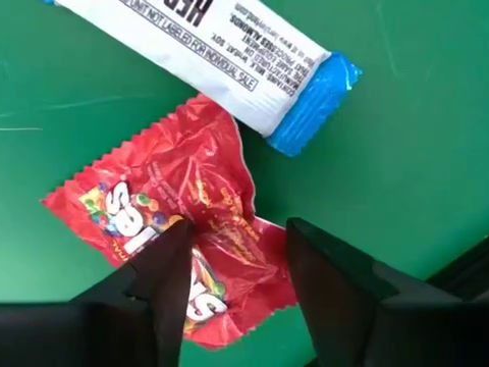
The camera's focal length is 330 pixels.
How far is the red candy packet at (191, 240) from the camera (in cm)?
11.3
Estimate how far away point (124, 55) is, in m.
0.098
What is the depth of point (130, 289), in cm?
6.3
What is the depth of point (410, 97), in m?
0.106
